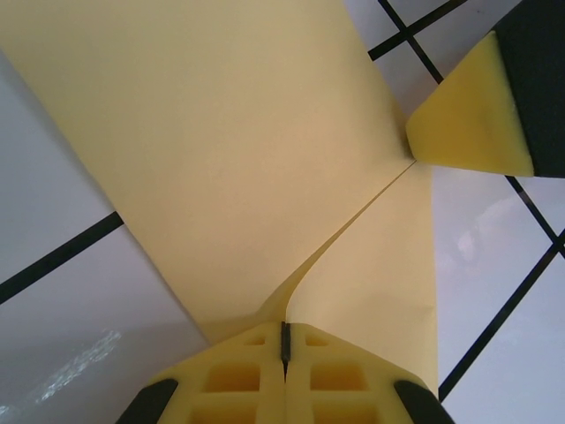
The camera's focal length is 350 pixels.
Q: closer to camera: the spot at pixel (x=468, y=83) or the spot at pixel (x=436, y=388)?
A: Looks like the spot at pixel (x=468, y=83).
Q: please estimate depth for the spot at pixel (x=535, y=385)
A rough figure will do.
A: The spot at pixel (x=535, y=385) sits about 12 centimetres away.
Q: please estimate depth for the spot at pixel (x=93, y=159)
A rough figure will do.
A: Roughly 9 centimetres.
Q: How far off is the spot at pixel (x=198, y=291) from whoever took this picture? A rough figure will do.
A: Approximately 9 centimetres.
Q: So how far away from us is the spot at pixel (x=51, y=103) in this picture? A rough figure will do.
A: Approximately 9 centimetres.
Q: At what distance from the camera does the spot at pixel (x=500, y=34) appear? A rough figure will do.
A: 8 centimetres or so.
